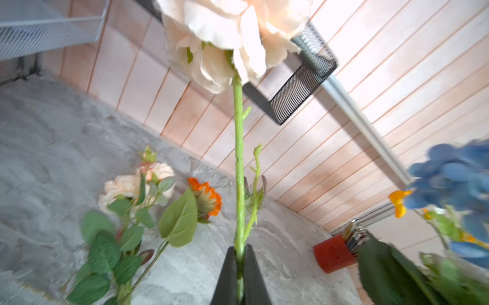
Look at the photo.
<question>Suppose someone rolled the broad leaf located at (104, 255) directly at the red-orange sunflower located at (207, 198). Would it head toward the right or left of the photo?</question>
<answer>right</answer>
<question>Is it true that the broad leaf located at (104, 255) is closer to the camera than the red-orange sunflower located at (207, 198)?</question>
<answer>yes</answer>
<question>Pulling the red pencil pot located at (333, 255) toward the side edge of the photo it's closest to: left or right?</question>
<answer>right</answer>
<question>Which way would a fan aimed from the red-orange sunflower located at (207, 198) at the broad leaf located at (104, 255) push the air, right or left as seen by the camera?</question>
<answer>left</answer>
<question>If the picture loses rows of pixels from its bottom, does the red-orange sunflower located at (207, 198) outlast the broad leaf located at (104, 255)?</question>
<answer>yes</answer>
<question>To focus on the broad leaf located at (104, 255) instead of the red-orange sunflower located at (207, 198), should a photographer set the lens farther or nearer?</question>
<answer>nearer</answer>
